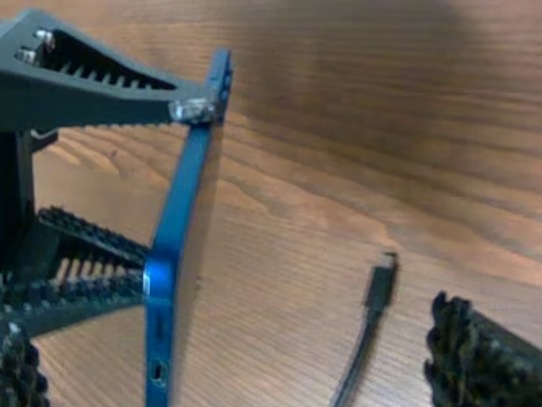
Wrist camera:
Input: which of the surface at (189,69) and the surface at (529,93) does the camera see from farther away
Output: surface at (189,69)
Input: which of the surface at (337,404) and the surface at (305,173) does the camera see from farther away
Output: surface at (305,173)
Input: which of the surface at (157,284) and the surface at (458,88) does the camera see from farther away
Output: surface at (458,88)
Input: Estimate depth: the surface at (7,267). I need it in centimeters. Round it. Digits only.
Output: 20
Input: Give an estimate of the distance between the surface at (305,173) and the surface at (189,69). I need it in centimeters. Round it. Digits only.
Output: 15
